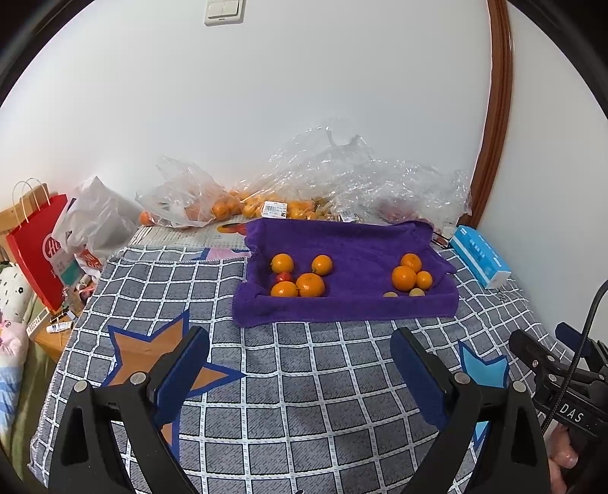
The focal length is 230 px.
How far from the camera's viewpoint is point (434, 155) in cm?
53.6

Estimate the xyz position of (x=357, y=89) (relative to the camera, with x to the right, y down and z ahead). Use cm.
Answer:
(13.4, -41.0, 42.5)

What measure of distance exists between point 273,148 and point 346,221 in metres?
0.243

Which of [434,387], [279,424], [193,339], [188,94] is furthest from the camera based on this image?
[188,94]

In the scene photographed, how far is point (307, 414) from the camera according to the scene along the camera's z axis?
200 mm

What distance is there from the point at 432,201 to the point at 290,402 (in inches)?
22.84

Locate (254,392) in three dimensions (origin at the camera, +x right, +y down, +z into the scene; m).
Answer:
(-0.048, 0.134, 0.216)

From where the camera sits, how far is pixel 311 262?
1.311ft

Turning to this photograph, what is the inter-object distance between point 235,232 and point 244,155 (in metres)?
0.199

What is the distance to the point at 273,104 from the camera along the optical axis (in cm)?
43.5

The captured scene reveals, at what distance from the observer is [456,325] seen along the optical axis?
307 mm

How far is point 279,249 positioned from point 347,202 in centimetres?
18.9

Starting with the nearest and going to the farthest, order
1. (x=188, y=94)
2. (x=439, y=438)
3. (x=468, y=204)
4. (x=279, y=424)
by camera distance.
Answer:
1. (x=439, y=438)
2. (x=279, y=424)
3. (x=188, y=94)
4. (x=468, y=204)

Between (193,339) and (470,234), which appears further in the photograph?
(470,234)

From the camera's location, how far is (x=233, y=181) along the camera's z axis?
0.531m

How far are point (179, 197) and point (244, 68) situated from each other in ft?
1.068

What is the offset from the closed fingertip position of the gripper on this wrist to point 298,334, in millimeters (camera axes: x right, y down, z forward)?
(-2, 54, 157)

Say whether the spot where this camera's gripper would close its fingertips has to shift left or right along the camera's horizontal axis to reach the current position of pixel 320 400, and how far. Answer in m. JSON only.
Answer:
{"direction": "right", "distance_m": 0.021}

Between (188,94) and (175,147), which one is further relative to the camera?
(175,147)

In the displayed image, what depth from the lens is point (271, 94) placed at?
1.374ft

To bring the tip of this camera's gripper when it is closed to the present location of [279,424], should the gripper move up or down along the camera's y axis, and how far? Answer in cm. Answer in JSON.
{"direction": "down", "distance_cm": 12.1}

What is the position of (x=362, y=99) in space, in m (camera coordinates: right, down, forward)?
(0.149, -0.392, 0.440)

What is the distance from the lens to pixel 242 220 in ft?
1.646

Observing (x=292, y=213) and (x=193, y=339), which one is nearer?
(x=193, y=339)

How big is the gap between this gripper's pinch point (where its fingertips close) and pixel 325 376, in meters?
0.147

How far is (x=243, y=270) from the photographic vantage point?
0.360 meters

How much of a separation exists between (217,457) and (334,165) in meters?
0.551
